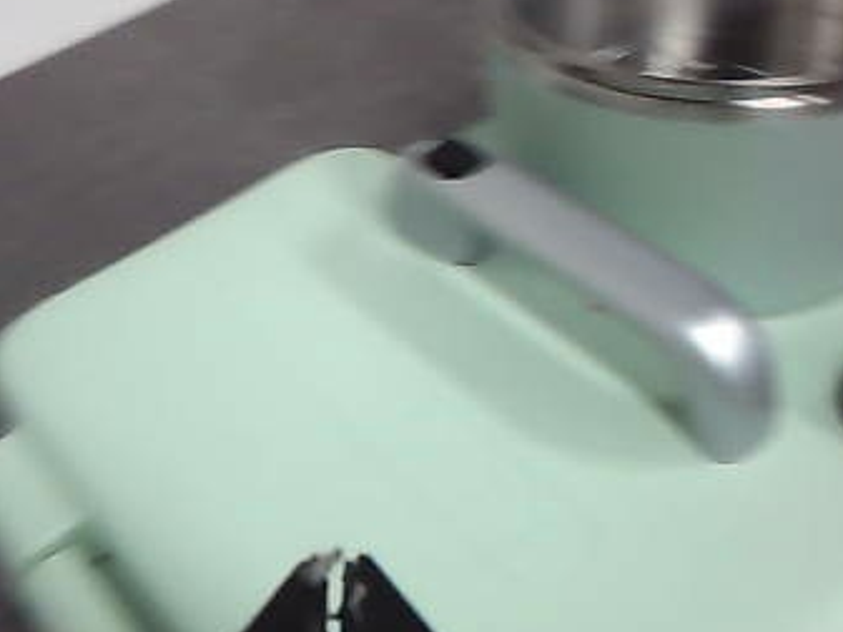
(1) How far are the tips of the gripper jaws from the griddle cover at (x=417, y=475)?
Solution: 18.9 centimetres
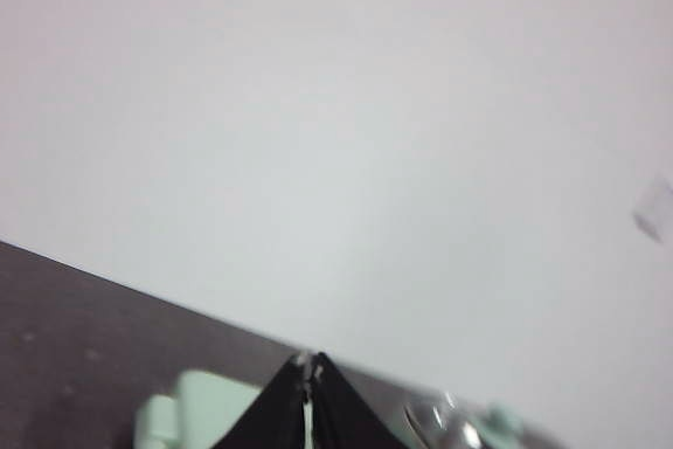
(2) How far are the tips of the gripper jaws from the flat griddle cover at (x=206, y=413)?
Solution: 31.2 centimetres
